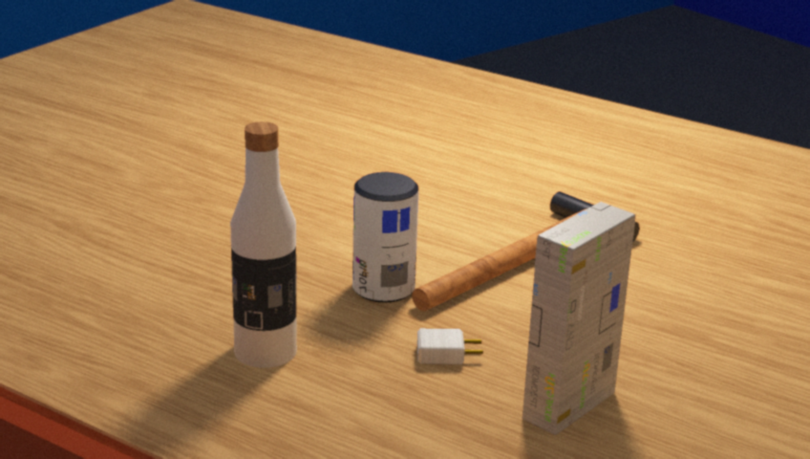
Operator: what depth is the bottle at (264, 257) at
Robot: 1.21 meters.
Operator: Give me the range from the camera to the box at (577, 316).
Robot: 1.14 meters.
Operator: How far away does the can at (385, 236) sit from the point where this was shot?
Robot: 1.34 meters.
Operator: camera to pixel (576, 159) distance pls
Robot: 1.73 meters.
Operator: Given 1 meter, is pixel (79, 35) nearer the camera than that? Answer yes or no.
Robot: No.
